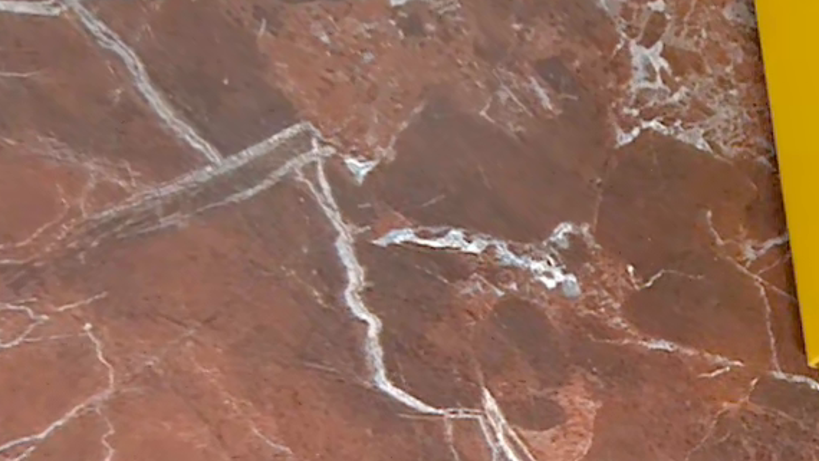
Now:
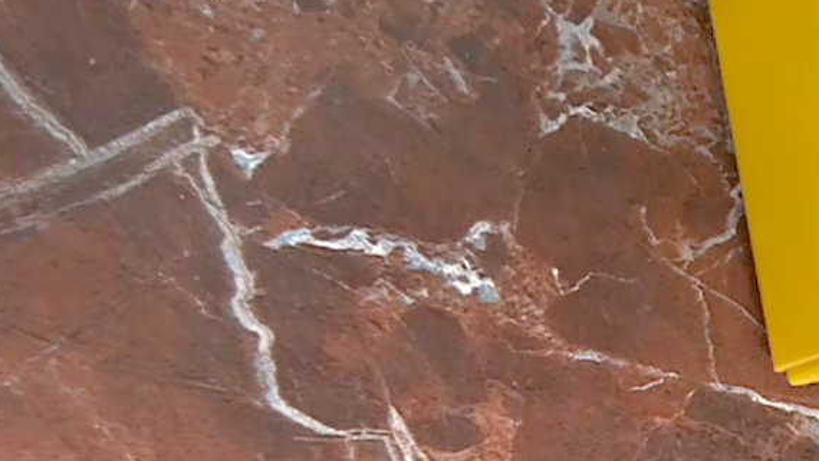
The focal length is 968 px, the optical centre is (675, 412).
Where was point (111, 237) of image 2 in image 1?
[240, 235]
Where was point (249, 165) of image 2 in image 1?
[360, 172]
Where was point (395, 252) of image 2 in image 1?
[488, 249]
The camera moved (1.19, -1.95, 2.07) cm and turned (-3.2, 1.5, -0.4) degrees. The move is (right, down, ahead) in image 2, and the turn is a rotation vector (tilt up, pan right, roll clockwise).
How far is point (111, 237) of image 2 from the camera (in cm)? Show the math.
Same point in image 1: (240, 235)
Lens distortion: small, but non-square pixels can throw off triangulation
Estimated depth ≈ 22.3 cm
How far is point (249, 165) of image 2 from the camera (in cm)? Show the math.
Same point in image 1: (360, 172)
Lens distortion: small, but non-square pixels can throw off triangulation
Estimated depth ≈ 23.4 cm
